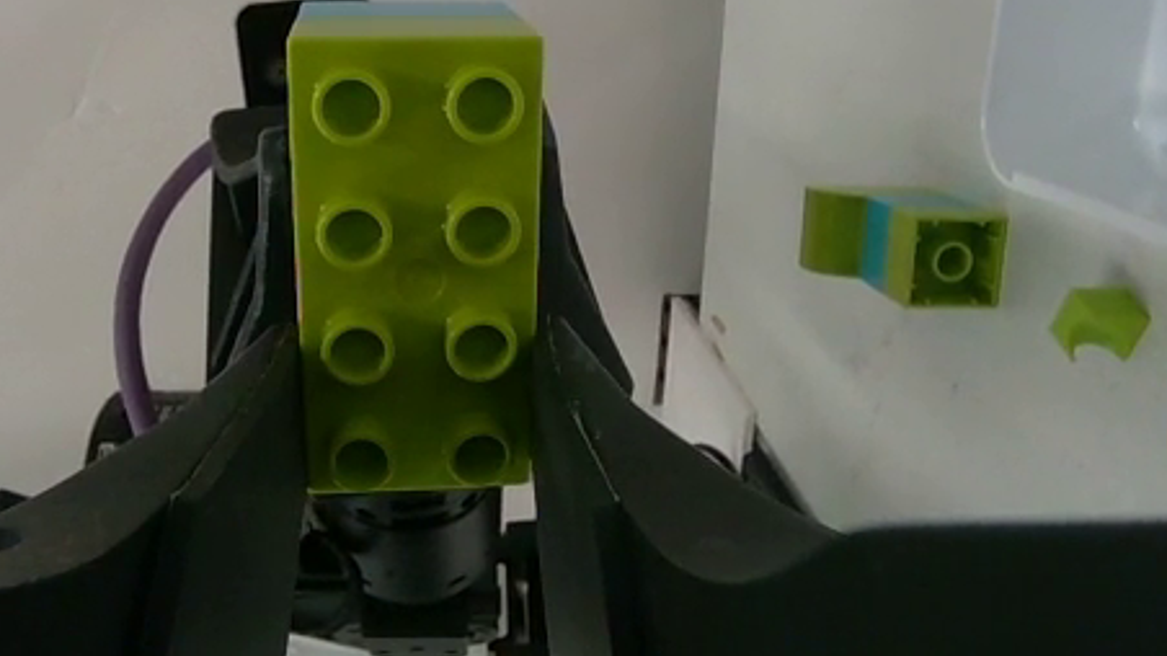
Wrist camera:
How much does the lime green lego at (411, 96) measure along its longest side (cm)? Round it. 7 centimetres
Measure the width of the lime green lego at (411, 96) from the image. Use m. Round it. 0.03 metres
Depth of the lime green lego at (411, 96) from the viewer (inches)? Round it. 5 inches
